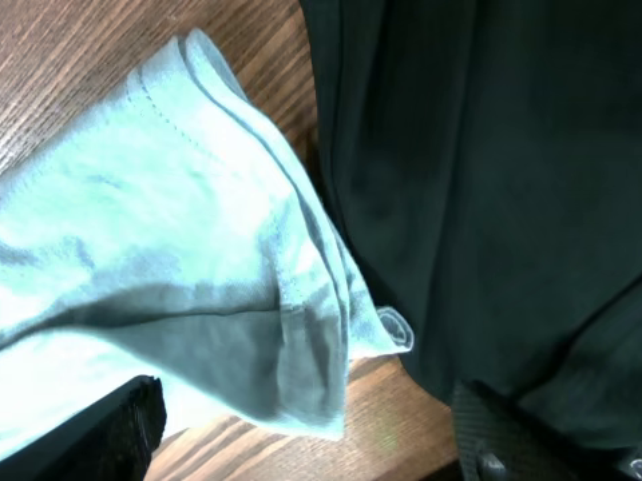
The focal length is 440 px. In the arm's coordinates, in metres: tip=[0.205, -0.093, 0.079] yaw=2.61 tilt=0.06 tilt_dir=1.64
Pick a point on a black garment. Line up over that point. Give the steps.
Black garment: at (530, 119)
Where the gripper would land: (301, 243)
Offset right in the image ≈ 0.083 m
Offset up in the image ≈ 0.042 m
Image right, in the arm's axes = (cos(yaw), sin(yaw)) = (cos(2.61), sin(2.61)) = (-0.862, 0.507)
Image up, in the arm's axes = (-sin(yaw), cos(yaw)) = (-0.507, -0.862)
Move = offset right · image right + offset up · image up = 0.083 · (-0.862, 0.507) + 0.042 · (-0.507, -0.862) = (-0.093, 0.006) m
Goal = tip + move = (0.205, -0.093) + (-0.093, 0.006) = (0.112, -0.087) m
Distance to move = √((-0.093)² + 0.006²) = 0.093 m
Lined up already (within 0.02 m)? 0.093 ≥ 0.02, so no
